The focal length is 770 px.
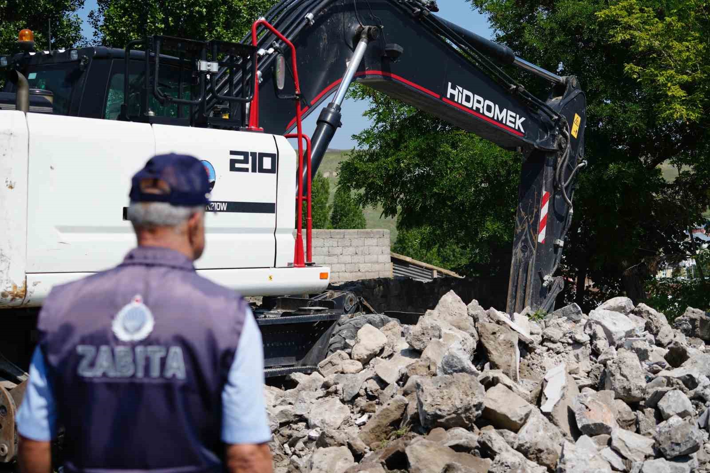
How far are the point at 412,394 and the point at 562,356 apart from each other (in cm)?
189

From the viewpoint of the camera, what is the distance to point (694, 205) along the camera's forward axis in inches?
565

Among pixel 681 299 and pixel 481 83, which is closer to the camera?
pixel 481 83

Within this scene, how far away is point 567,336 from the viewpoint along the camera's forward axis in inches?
285

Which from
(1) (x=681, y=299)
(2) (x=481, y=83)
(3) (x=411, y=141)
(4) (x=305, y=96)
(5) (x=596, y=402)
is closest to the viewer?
(5) (x=596, y=402)

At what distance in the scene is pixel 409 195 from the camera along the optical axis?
52.7ft

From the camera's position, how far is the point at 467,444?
4883mm

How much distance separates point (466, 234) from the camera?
15656mm

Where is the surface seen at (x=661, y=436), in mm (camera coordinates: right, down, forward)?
(2063, 1347, 5207)

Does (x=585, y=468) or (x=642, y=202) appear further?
(x=642, y=202)

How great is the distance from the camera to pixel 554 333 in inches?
283

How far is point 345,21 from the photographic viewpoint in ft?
24.9

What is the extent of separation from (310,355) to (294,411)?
1.03 metres

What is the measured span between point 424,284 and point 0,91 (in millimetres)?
10503

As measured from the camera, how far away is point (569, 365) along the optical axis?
6.72 metres

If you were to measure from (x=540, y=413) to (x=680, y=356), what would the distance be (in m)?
2.23

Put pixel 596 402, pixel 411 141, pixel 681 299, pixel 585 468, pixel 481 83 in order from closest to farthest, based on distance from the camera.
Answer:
pixel 585 468, pixel 596 402, pixel 481 83, pixel 681 299, pixel 411 141

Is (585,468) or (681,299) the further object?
(681,299)

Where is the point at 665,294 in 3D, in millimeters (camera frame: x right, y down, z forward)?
(5148, 968, 12844)

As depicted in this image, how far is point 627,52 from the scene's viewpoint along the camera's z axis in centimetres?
1394

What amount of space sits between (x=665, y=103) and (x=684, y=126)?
2.15m

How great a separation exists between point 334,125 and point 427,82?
1.80 metres

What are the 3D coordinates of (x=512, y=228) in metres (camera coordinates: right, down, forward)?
(3.04, -0.15, 14.97)
